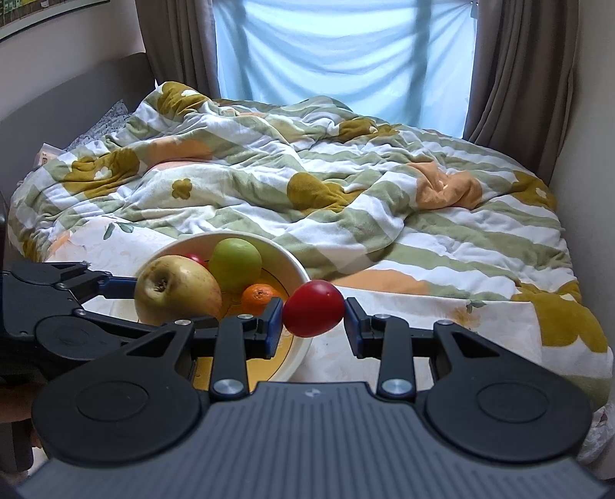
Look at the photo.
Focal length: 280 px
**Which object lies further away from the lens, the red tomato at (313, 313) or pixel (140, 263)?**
Pixel (140, 263)

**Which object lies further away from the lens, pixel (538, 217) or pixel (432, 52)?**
Pixel (432, 52)

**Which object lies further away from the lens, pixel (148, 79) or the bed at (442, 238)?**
Pixel (148, 79)

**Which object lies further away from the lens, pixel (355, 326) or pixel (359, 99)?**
Pixel (359, 99)

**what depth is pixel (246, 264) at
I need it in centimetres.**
Roughly 24.9cm

